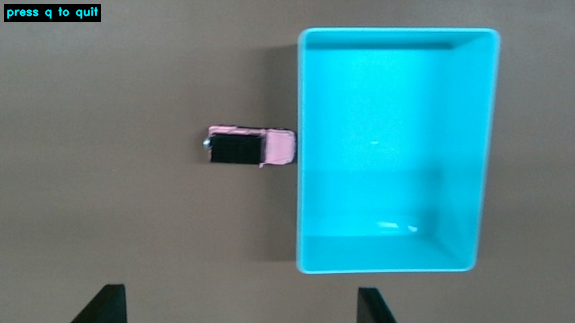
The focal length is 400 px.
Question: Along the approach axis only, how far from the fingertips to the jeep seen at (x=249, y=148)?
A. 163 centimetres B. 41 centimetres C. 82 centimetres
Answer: B. 41 centimetres

